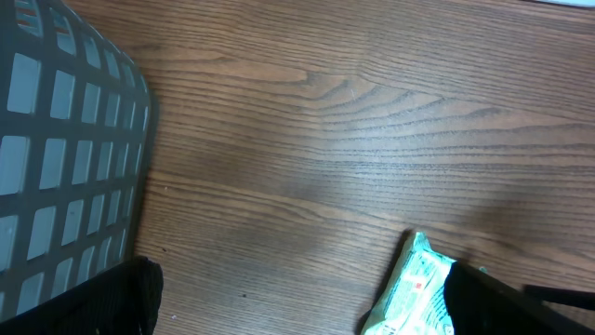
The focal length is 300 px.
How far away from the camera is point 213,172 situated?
295 millimetres

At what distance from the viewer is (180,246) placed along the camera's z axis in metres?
0.298

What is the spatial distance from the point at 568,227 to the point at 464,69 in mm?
182

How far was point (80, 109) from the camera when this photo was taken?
6.56 inches

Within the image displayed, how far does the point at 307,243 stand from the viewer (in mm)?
295

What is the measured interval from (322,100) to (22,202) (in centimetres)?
22.9

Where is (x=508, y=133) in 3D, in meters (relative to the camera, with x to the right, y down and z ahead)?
(0.201, -0.033, 0.287)

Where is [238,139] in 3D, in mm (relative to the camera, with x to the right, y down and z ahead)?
(-58, -28, 293)

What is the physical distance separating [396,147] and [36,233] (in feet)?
0.888

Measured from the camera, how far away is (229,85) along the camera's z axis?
0.292m

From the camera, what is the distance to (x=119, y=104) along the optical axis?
20.6cm

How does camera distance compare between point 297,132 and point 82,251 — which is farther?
point 297,132

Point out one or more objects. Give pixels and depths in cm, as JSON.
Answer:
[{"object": "packet", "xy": [414, 297], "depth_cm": 26.8}]

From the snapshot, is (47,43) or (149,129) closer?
(47,43)

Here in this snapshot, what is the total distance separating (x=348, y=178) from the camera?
0.292 meters

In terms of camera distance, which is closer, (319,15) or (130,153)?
(130,153)

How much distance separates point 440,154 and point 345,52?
0.437 ft

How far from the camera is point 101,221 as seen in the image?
0.209 meters
